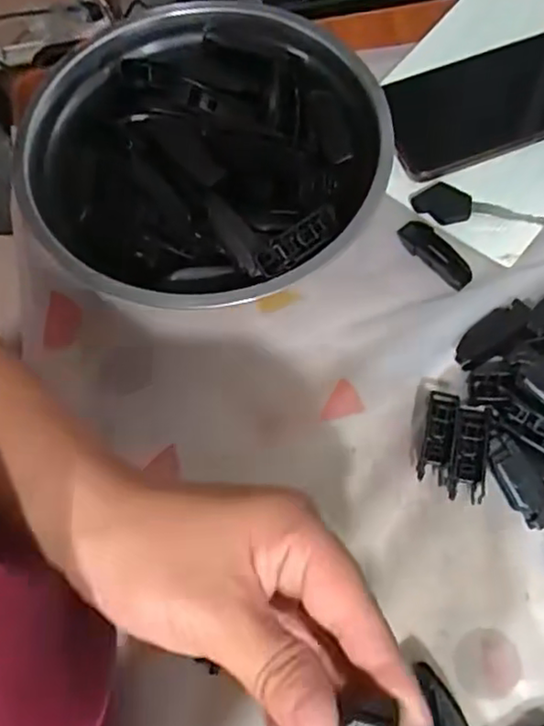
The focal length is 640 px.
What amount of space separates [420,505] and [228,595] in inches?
6.38

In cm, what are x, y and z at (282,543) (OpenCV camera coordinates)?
(0.4, 5.7, 20.6)

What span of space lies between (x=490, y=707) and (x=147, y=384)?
0.24m

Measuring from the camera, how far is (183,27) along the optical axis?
0.40 meters

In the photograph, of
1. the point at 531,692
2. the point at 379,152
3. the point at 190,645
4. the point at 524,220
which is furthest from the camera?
the point at 524,220

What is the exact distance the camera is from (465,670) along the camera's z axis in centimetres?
30.4

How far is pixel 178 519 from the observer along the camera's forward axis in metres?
0.21

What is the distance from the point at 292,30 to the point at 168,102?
0.09 meters

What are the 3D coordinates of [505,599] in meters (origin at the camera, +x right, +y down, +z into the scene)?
(0.116, 0.117, 0.312)

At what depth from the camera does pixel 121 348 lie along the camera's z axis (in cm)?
37.3

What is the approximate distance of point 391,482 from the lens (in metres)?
0.34

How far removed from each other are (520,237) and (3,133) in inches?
38.40

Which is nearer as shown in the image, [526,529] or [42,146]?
[526,529]

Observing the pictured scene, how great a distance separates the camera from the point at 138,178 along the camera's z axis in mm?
361

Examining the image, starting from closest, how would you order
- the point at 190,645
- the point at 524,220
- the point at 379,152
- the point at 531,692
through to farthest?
1. the point at 190,645
2. the point at 531,692
3. the point at 379,152
4. the point at 524,220

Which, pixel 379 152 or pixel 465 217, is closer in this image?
pixel 379 152

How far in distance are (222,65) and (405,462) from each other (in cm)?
26.1

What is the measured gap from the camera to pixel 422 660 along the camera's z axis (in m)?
0.31

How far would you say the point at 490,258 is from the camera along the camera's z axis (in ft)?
1.22

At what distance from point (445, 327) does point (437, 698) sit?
185mm

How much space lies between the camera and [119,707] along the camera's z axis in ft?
1.01

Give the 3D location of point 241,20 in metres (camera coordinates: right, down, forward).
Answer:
(-0.018, -0.208, 0.388)

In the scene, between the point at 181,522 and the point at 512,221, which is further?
the point at 512,221
